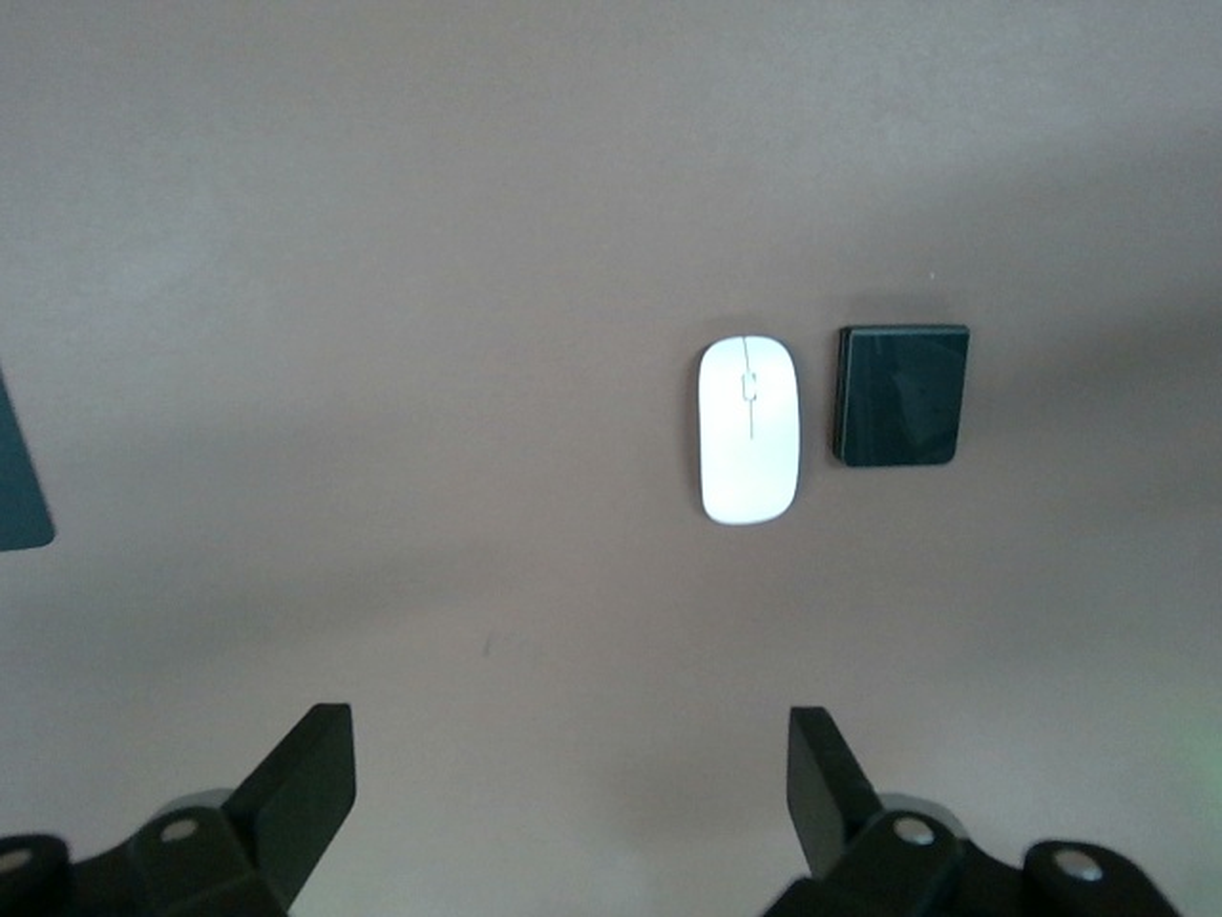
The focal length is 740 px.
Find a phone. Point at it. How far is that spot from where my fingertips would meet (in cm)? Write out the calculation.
Where the fingertips would meet: at (570, 746), depth ≈ 16.4 cm
Phone: at (902, 394), depth ≈ 43.3 cm
Ahead = object depth - fingertip depth = 43.3 - 16.4 = 26.9 cm
Right of the fingertips ≈ 17.7 cm
Down from the fingertips ≈ -10.5 cm
Straight-line distance = sqrt(ahead^2 + right^2 + down^2) = sqrt(26.9^2 + 17.7^2 + (-10.5)^2) = 33.9 cm
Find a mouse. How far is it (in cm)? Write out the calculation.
Location: (745, 428)
Edges: (749, 337), (749, 524)
Span in the image = 524 - 337 = 187 px
Physical span ≈ 11.0 cm
Depth = focal length * physical span / span in the image = 740 * 11.0 / 187 = 43.5 cm
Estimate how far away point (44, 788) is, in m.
0.484
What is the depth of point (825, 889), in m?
0.086
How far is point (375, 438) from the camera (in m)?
0.434
